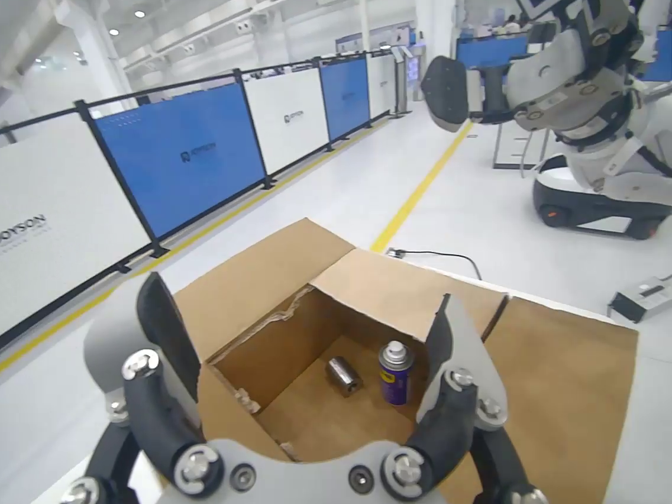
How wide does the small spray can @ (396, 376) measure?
37 millimetres
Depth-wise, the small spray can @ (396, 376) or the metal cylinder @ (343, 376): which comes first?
the small spray can
